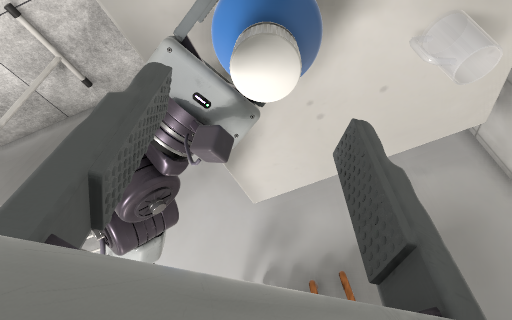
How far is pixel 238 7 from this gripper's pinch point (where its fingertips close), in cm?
8.7

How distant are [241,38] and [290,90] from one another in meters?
0.04

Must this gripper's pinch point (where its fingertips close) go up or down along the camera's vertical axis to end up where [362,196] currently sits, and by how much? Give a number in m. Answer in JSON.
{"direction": "down", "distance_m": 0.037}

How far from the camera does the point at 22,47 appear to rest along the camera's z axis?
46.17 inches

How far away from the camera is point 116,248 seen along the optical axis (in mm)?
345

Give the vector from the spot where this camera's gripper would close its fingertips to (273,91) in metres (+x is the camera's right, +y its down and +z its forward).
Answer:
(0.008, -0.016, 0.034)

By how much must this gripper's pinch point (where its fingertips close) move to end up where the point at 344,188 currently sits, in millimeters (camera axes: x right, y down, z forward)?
(36, 35, -13)

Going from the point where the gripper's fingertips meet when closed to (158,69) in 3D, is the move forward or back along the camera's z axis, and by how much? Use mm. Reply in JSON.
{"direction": "back", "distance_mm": 23}

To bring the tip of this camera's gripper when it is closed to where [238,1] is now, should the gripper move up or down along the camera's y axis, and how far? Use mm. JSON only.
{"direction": "up", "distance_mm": 76}

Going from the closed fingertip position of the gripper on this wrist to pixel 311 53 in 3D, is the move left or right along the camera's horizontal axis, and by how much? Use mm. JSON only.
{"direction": "right", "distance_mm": 36}

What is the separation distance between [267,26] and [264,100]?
0.132 ft

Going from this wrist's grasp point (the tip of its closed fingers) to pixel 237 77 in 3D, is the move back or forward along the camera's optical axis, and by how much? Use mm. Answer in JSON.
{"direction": "forward", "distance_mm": 29}

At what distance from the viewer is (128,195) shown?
28.5cm

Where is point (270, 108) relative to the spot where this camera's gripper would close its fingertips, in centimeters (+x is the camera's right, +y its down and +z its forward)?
(2.2, -6.1, 35.9)

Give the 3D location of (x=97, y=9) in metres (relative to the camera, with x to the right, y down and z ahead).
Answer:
(-0.576, -0.547, 1.122)

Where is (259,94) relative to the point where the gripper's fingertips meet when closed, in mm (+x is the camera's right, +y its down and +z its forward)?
(0, -15, 35)

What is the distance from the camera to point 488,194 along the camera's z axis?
73.0 cm

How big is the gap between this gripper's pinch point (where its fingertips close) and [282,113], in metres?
0.38

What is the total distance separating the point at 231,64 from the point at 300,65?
0.124 feet

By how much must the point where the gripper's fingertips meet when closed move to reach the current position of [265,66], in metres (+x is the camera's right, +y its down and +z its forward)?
(0.003, -0.028, 0.025)
